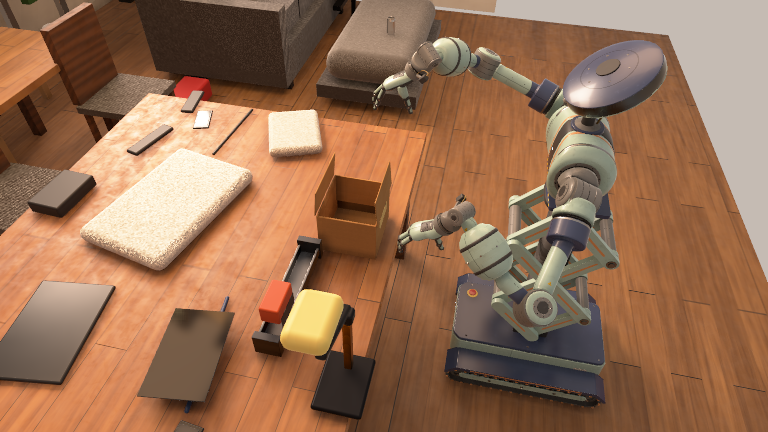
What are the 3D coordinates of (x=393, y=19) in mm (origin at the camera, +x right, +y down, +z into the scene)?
(67, -1393, 3684)

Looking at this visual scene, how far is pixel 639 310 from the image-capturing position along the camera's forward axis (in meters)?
2.55

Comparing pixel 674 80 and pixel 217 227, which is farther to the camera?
pixel 674 80

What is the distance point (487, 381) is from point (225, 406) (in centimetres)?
121.2

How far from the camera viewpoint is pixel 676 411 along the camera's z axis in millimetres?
2181

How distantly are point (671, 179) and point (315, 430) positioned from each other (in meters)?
2.89

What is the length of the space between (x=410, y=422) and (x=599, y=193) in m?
1.23

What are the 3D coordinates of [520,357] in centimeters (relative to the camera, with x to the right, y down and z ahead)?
(57.3, 59.4, 218.3)

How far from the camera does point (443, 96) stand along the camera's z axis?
393.6 centimetres

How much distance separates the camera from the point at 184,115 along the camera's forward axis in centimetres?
236.5

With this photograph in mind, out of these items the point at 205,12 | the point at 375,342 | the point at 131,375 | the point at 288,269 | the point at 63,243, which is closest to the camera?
the point at 131,375

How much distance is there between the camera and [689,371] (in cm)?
231.7

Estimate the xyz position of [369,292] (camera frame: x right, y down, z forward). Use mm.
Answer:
(-47, 245, 1668)

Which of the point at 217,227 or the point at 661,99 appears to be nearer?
the point at 217,227

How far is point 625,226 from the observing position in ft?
9.75

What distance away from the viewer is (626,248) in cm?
284.7

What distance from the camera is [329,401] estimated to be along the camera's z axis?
1.37 m

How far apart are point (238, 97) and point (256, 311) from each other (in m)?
2.63

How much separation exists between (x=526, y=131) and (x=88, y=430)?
3.11 metres

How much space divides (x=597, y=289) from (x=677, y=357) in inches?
18.09

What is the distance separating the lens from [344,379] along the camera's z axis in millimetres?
1420

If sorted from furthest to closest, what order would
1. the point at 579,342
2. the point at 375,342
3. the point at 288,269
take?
1. the point at 375,342
2. the point at 579,342
3. the point at 288,269

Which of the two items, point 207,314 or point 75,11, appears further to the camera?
point 75,11
